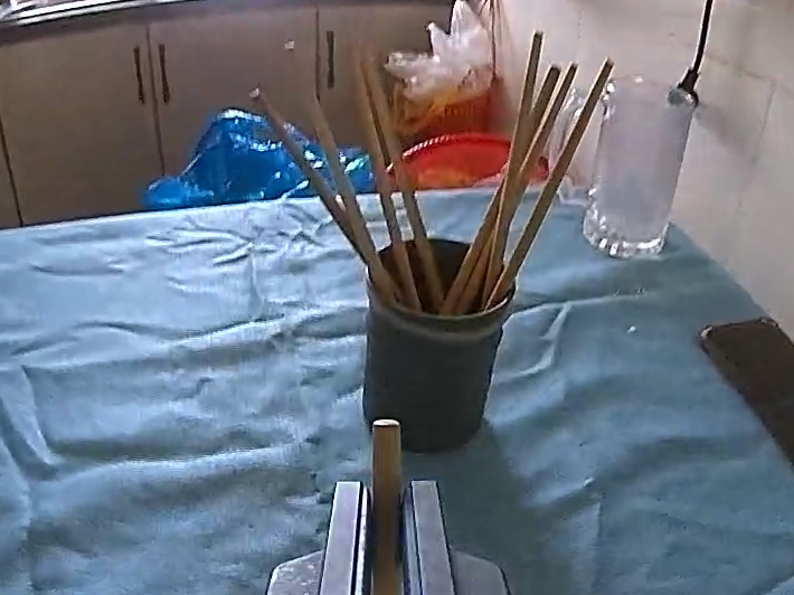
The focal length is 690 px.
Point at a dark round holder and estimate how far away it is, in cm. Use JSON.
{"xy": [426, 378], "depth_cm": 37.1}
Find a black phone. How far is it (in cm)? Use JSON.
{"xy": [756, 358], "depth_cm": 47.9}
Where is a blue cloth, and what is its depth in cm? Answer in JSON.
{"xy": [122, 418], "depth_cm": 41.1}
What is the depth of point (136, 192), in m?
1.518
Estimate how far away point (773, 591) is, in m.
0.319
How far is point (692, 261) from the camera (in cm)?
61.1
